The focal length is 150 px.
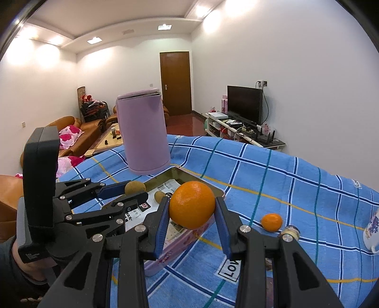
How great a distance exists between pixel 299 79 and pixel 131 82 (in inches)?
158.77

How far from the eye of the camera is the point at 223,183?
1.150 feet

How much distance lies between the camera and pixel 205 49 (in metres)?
2.602

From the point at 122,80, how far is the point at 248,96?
3558 millimetres

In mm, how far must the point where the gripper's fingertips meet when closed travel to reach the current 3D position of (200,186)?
27

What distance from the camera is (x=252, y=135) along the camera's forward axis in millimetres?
1497

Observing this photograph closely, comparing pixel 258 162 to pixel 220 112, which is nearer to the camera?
pixel 258 162

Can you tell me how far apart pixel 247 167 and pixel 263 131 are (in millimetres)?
1339

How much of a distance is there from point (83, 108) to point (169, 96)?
252.6 centimetres

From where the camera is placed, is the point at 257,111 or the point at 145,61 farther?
the point at 145,61

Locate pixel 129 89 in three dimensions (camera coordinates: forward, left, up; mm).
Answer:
(3525, 1786, 2144)

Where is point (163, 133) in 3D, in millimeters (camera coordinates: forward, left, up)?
(392, 78, 81)

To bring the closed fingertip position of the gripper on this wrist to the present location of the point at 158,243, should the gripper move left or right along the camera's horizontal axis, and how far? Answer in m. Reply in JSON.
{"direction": "left", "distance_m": 0.019}

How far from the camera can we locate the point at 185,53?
3.422 meters

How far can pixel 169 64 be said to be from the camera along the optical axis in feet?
11.463

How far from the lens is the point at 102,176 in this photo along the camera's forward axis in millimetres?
378

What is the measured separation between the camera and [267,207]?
0.886 feet

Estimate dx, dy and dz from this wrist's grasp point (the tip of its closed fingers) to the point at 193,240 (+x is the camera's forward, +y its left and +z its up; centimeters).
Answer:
(9.2, -0.3, -9.2)

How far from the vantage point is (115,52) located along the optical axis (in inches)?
112.46

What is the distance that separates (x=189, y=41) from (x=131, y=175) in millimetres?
4686

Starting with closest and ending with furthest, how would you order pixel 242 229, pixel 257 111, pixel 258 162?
pixel 242 229
pixel 258 162
pixel 257 111

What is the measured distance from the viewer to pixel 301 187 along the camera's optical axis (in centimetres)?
27.6

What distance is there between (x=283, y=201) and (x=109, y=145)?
1.692 metres

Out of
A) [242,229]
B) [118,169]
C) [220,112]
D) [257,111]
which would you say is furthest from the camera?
[220,112]

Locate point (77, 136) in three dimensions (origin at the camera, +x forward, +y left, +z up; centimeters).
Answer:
(208.8, 215.1, 49.6)

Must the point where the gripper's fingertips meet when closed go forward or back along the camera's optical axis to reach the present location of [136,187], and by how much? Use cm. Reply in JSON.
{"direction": "forward", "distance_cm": 5.1}
